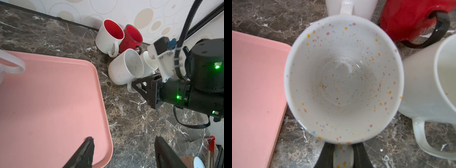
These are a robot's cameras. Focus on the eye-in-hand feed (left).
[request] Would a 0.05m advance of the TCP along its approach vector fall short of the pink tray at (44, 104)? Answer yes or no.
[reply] Yes
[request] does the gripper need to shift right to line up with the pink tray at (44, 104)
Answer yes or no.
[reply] No
